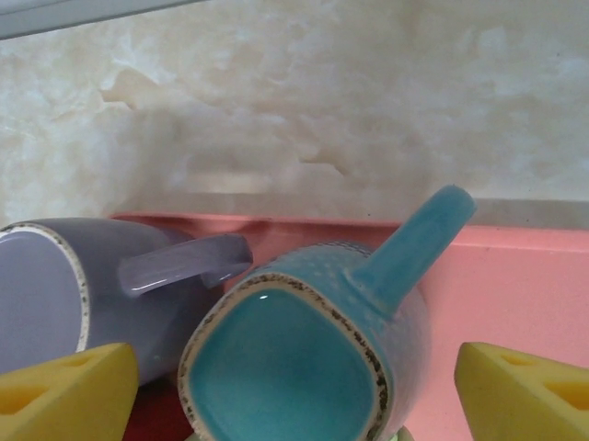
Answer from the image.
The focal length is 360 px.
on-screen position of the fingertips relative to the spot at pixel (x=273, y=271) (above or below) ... Below
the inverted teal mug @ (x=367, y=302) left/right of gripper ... Right
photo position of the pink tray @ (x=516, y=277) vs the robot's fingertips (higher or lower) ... Higher
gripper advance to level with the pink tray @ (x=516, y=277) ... 0.069 m
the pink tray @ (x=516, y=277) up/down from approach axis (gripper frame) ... 0.022 m down
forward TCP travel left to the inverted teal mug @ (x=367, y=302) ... 0.005 m
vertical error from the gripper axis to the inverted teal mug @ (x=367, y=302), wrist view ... 0.015 m up
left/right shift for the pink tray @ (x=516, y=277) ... 0.102 m to the right
